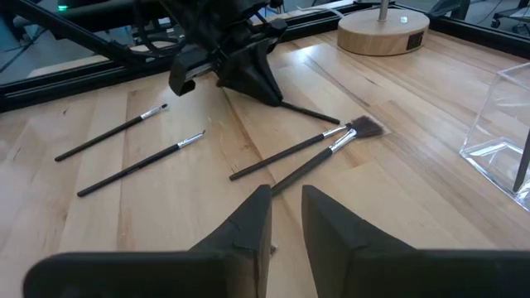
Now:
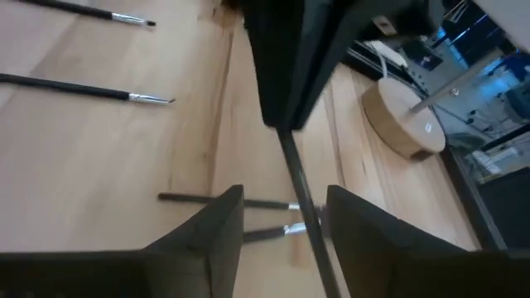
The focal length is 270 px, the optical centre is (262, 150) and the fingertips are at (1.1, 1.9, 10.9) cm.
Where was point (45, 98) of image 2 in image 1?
[136, 176]
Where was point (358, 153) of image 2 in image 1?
[360, 77]
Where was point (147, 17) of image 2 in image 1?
[160, 104]
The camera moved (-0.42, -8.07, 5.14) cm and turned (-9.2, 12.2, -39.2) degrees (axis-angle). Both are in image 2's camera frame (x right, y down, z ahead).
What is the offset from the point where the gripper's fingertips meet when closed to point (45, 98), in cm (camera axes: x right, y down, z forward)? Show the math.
Same point in image 1: (136, 176)
Lens distortion: small
Without the rotation = (136, 176) rotated by (9.2, -12.2, 39.2) degrees = (87, 16)
Disparity in y = 16 - 98 = -82 px
Pixels from centre = 16 - 150 = -134 px
Depth = (focal length * move down - pixels from centre * move ahead) / disparity = (270 * (-8.07) - (-134) * 5.14) / (-82) = (-2178.9 - (-688.76)) / (-82) = -1490.14 / (-82) = 18.2 cm
Right of the camera ~ -14.9 cm
Down from the camera ~ -3.6 cm
From the fingertips = (right, down, depth) - fingertips = (-14.9, -3.6, 18.2) - (1.1, 1.9, 10.9) = (-16.0, -5.5, 7.3) cm
Would closing now pinch that exact spot? no
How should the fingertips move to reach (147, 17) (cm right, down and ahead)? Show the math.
Same point in image 1: (160, 104)
Lens distortion: small
Without the rotation = (160, 104) rotated by (9.2, -12.2, 39.2) degrees = (162, -31)
Disparity in y = -31 - 17 = -48 px
Pixels from centre = -31 - 150 = -181 px
Depth = (focal length * move down - pixels from centre * move ahead) / disparity = (270 * (-8.07) - (-181) * 5.14) / (-48) = (-2178.9 - (-930.34)) / (-48) = -1248.56 / (-48) = 26.0 cm
Right of the camera ~ -11.2 cm
Down from the camera ~ -12.9 cm
From the fingertips = (right, down, depth) - fingertips = (-11.2, -12.9, 26.0) - (1.1, 1.9, 10.9) = (-12.3, -14.8, 15.1) cm
Would closing now pinch that exact spot? no
